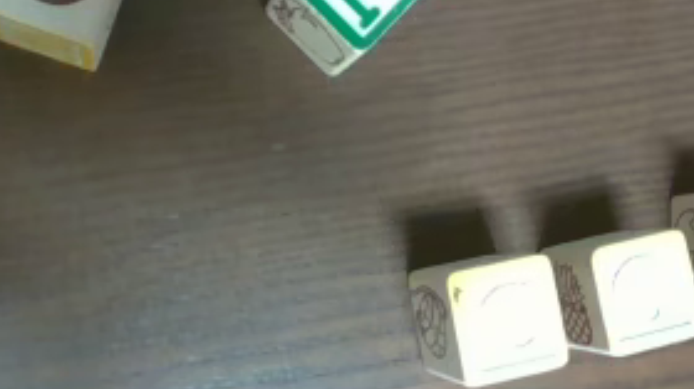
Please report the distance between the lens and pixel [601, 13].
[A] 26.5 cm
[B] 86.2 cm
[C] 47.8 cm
A

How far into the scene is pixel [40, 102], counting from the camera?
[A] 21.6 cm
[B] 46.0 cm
A

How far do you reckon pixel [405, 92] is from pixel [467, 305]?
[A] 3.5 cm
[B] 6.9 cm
B

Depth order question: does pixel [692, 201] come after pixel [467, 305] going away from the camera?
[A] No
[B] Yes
B

